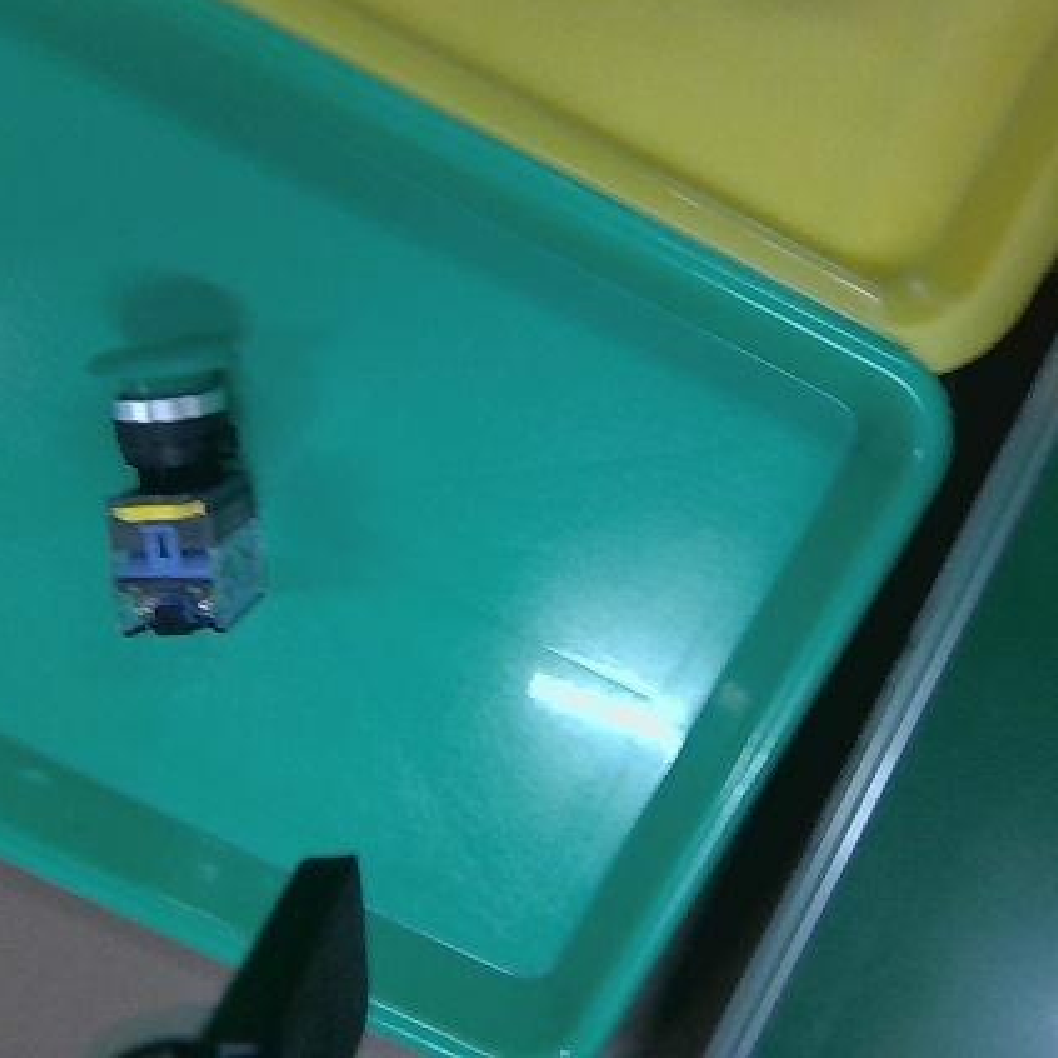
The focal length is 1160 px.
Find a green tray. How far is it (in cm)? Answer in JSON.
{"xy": [594, 488], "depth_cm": 34.1}
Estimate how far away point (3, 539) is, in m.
0.35
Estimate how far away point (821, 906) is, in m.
0.30
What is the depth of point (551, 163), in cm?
30.2
